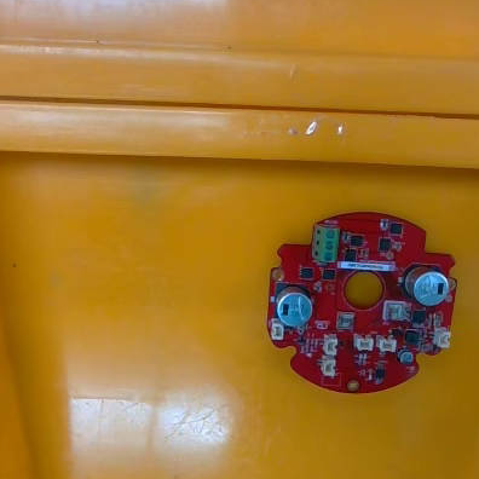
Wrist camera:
To fit around the spare board located at (361,300), the fingers should spread ninety millimetres.
The depth of the yellow bin located at (282,76) is one hundred forty-three millimetres.
The range from the camera to the spare board located at (361,300) is two hundred thirty-five millimetres.
